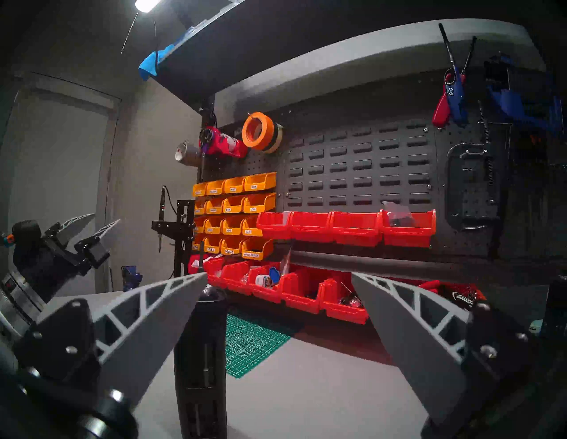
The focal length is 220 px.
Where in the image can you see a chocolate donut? not in this picture
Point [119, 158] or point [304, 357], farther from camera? point [119, 158]
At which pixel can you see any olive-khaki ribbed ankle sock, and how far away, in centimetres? no olive-khaki ribbed ankle sock in this image
